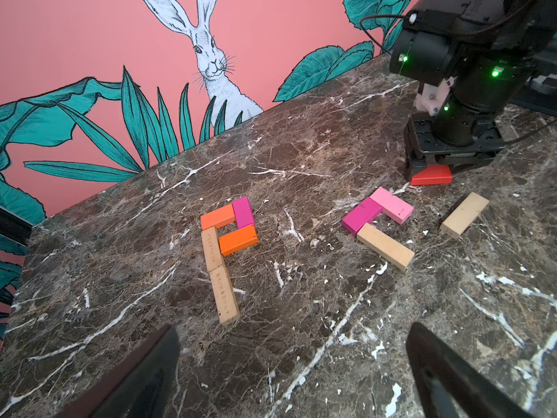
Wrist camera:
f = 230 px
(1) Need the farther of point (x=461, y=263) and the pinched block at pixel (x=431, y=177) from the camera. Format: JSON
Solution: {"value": "pinched block at pixel (x=431, y=177)"}
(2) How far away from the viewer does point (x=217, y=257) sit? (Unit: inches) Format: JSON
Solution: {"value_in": 14.6}
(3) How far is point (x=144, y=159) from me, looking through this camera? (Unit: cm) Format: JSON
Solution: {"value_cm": 58.3}
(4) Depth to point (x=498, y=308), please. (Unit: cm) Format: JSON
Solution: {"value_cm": 26.4}
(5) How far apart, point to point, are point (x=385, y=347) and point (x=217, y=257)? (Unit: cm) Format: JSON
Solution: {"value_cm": 25.3}
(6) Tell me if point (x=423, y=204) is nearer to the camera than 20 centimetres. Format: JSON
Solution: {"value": false}
